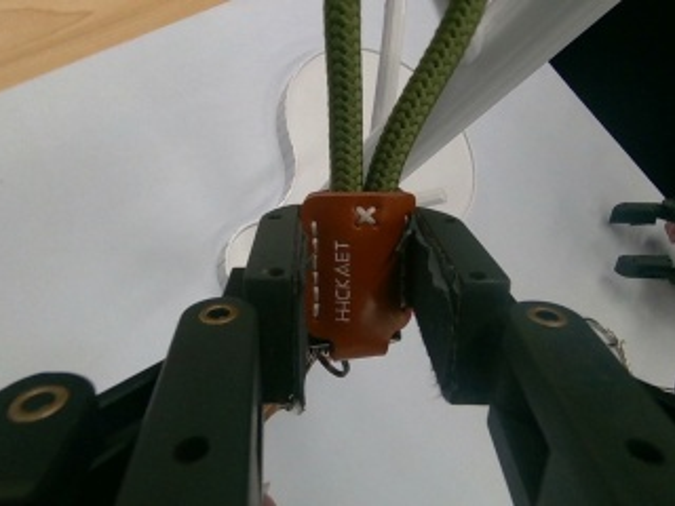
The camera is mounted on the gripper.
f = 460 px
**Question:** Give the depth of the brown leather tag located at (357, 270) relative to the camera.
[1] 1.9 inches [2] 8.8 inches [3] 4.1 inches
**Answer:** [3] 4.1 inches

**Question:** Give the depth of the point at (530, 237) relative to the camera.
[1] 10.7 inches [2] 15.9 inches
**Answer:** [2] 15.9 inches

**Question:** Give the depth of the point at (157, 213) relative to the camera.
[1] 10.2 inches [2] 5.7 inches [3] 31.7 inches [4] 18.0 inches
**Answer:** [1] 10.2 inches

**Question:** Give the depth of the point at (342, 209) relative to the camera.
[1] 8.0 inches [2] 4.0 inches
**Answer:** [2] 4.0 inches

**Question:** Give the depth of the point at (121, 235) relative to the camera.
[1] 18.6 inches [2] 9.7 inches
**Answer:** [2] 9.7 inches

